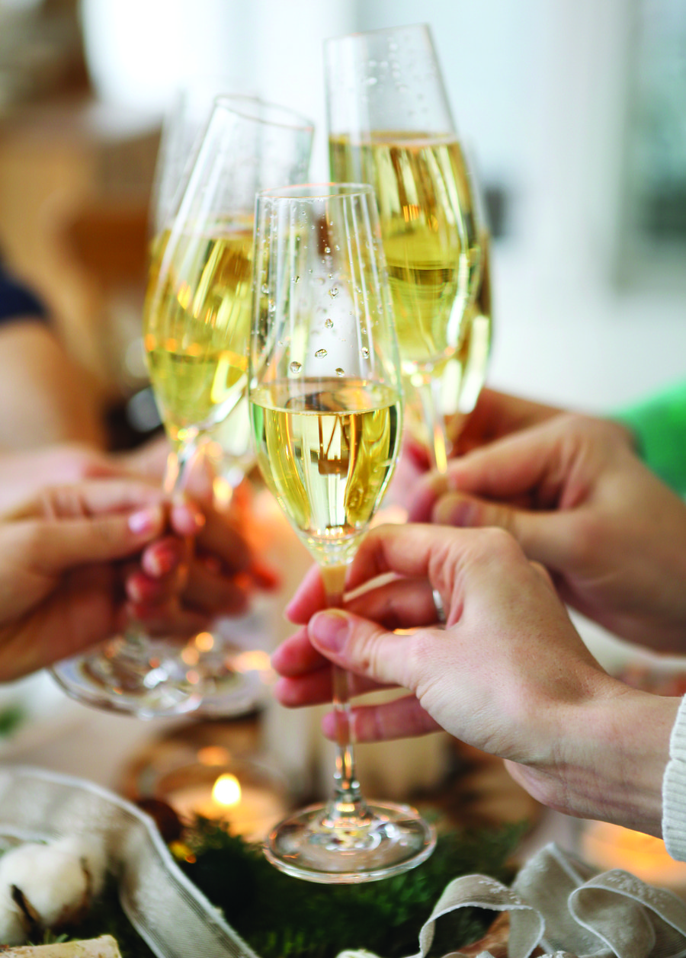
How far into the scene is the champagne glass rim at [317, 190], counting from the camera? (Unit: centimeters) 54.9 centimeters
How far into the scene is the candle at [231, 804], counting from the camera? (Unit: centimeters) 81.2 centimeters
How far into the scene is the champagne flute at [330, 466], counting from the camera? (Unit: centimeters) 55.1 centimeters
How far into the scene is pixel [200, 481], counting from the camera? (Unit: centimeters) 92.6 centimeters
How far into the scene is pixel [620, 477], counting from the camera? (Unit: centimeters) 74.5 centimeters
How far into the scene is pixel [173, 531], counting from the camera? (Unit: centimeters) 77.4 centimeters
